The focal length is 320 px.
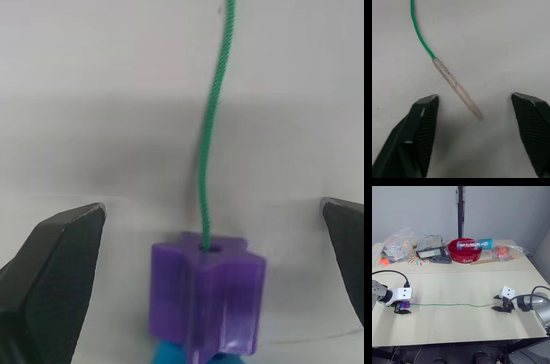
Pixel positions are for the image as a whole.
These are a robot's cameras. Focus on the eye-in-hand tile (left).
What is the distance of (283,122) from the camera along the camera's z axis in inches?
3.92

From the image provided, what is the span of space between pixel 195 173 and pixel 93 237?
37mm

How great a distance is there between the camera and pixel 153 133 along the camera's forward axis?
10.5 centimetres

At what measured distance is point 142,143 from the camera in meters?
0.106

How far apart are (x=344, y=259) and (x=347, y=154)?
0.106ft

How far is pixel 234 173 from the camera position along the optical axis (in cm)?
10.3

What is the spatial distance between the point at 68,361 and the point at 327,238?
0.082 meters

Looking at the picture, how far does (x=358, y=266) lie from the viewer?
0.267ft

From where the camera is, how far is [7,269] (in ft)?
0.206

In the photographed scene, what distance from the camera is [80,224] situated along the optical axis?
0.081m

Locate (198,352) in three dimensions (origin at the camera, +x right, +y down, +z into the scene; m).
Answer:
(0.005, 0.047, 0.088)

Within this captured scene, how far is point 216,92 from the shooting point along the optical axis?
0.099m

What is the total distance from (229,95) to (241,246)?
46mm

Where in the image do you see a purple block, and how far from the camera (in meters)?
(209, 297), 0.081 meters

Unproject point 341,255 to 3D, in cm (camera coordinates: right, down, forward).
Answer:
(4.6, 2.1, 9.0)
